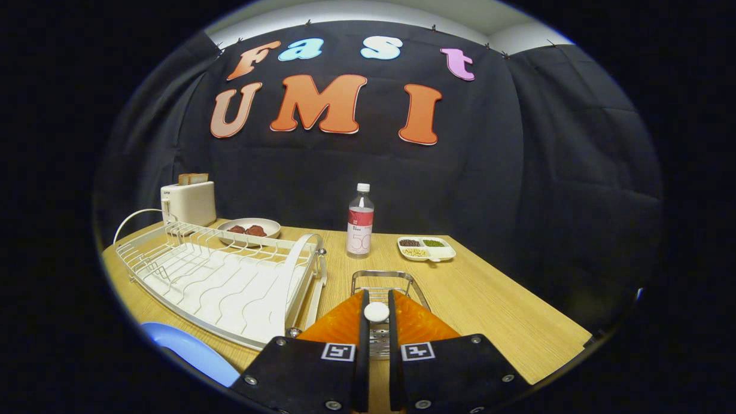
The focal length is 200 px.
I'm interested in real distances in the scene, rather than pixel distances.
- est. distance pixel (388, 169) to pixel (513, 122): 63.0 centimetres
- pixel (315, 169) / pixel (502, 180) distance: 72.6 centimetres
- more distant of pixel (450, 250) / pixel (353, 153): pixel (353, 153)
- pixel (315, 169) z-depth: 64.9 centimetres
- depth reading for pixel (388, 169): 65.4 centimetres
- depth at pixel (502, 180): 65.9 centimetres
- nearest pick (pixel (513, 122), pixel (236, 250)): pixel (236, 250)
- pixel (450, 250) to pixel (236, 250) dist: 53.0 centimetres
